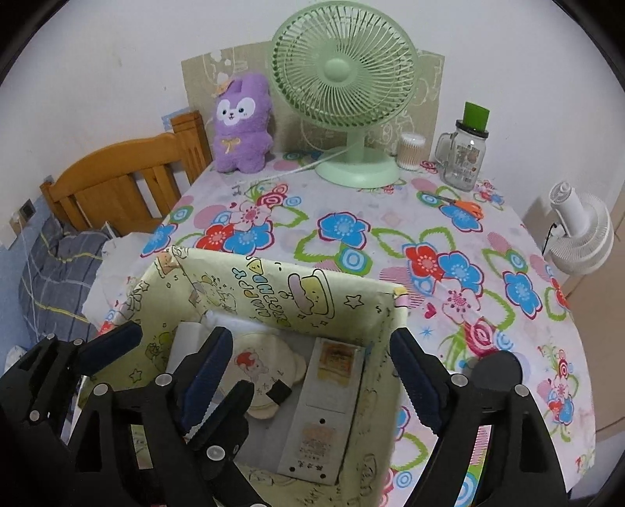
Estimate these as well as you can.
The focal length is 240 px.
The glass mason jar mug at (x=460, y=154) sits three hundred sixty-eight millimetres from the camera.
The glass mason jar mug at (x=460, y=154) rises one hundred twenty-six millimetres from the table.
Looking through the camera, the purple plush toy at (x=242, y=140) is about four hundred twenty millimetres away.
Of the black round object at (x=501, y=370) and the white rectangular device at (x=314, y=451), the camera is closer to the white rectangular device.
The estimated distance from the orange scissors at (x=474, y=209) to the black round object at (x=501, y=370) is three hundred eighteen millimetres.
